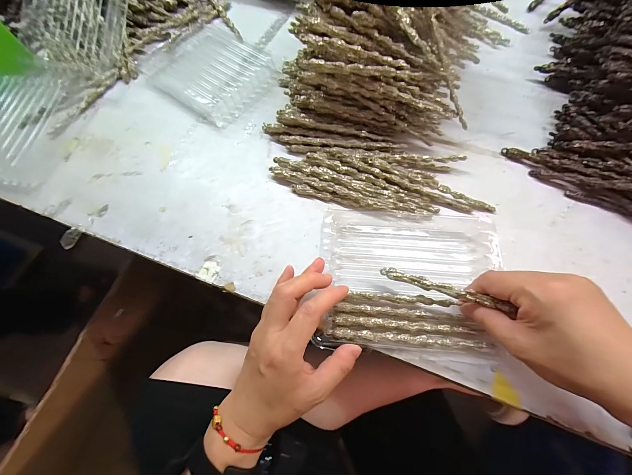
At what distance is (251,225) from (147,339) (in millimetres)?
481

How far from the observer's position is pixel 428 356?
0.267 meters

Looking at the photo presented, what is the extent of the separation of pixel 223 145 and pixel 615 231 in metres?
0.480

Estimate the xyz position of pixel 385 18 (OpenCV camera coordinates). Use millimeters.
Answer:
(72, -229, 296)

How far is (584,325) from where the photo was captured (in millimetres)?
190

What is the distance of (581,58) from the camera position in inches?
14.84

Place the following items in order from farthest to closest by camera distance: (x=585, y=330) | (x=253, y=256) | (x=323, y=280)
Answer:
(x=253, y=256) → (x=323, y=280) → (x=585, y=330)

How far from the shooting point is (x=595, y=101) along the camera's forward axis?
340mm

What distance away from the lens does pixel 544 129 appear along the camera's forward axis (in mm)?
373

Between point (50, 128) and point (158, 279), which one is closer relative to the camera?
point (50, 128)

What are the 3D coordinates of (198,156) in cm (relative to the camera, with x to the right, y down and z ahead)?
(-15.9, -10.8, 38.0)

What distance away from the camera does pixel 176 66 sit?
0.440 metres

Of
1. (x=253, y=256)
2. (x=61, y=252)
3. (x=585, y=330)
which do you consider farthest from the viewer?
(x=61, y=252)

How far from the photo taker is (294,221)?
1.096ft

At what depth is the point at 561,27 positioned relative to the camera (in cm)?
43.5

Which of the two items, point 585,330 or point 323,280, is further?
point 323,280

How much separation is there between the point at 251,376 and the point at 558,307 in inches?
9.54

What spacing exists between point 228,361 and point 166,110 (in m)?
0.360

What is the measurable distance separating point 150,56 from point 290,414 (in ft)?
1.787

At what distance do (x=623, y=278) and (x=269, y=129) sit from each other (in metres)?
0.436

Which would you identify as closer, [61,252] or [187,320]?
[187,320]

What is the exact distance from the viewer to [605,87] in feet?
1.050

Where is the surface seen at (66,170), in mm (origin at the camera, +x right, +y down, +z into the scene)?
(-331, -89, 375)
